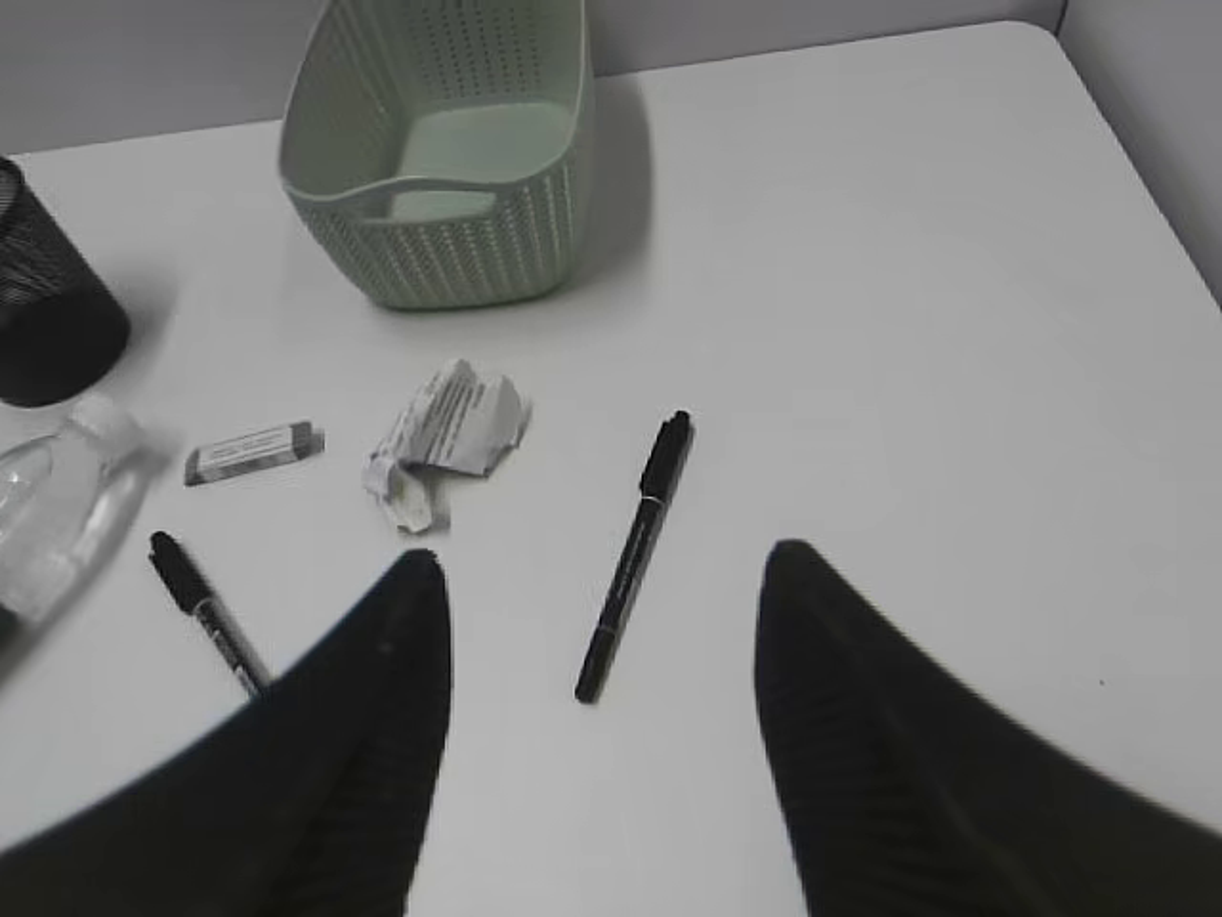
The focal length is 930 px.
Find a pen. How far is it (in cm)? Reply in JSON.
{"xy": [659, 476], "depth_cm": 41.0}
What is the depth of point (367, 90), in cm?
54.1
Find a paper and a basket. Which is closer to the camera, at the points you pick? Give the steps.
Paper: at (464, 419), depth ≈ 42.2 cm
Basket: at (440, 123), depth ≈ 58.7 cm
Depths: 42.2 < 58.7
Closer to the camera: paper
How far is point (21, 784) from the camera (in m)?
0.371
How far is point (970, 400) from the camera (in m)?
0.425
